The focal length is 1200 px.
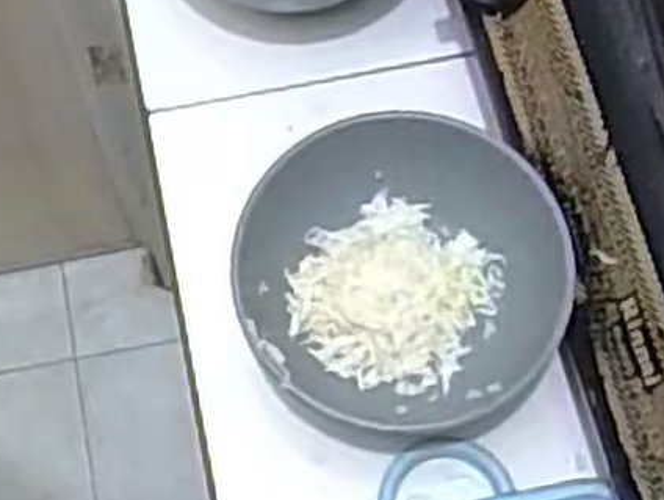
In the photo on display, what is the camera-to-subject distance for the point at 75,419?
1399 mm

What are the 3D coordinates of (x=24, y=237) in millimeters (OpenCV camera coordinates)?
(-335, -13, 1314)

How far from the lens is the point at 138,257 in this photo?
144.4 cm

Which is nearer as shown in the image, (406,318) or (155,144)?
(406,318)

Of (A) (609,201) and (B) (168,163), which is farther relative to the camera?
(B) (168,163)

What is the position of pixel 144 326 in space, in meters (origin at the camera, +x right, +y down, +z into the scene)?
(-0.222, 0.091, 1.425)

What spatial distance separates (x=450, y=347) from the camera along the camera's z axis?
0.608 meters

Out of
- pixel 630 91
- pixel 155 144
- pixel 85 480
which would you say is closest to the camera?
pixel 630 91

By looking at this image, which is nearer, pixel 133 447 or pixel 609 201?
pixel 609 201

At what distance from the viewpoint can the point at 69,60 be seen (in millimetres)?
1034

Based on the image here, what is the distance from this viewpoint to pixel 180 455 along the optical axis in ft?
4.590

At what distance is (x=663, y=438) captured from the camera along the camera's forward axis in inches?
21.12

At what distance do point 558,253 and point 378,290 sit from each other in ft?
0.297

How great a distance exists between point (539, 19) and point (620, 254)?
0.416 ft

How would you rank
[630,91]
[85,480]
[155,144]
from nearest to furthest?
[630,91] → [155,144] → [85,480]

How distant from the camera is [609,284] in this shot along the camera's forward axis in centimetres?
56.2

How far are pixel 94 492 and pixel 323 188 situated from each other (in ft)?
2.895

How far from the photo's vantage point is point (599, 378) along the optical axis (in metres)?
0.569

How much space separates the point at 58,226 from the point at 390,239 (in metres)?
0.745

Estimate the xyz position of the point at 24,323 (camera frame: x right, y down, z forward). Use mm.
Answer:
(-364, 87, 1419)

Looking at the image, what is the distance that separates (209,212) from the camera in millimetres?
717

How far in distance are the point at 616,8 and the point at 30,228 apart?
2.795ft

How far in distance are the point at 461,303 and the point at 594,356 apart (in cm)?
7.6
